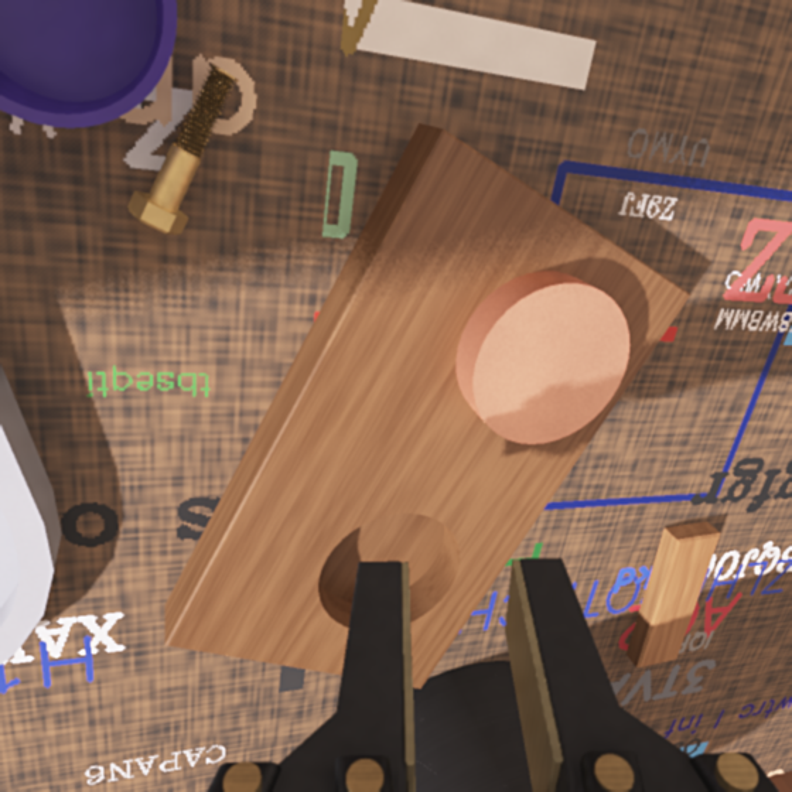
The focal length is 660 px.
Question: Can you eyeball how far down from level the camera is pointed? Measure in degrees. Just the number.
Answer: 58

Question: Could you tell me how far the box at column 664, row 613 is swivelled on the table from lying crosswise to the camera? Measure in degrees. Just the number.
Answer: 86

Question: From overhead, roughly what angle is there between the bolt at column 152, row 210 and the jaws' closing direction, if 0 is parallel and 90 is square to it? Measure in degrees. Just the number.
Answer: 57

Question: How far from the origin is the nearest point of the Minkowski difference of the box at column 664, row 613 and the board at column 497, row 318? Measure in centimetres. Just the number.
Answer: 6

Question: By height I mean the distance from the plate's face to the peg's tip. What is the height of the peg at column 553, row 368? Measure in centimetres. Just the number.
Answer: 1

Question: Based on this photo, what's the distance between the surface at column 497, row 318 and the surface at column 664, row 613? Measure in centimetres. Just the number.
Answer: 15

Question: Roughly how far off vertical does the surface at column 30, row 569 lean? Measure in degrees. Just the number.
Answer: 90

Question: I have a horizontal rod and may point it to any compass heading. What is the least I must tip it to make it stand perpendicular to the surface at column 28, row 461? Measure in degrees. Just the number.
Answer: 0

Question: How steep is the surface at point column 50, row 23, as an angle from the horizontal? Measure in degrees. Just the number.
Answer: 0

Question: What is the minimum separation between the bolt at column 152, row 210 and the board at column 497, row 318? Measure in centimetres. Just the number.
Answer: 3

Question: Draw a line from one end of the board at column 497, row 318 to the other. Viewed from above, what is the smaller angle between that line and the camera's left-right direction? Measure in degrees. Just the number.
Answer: 59

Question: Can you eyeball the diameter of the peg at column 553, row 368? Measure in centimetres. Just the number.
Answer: 4

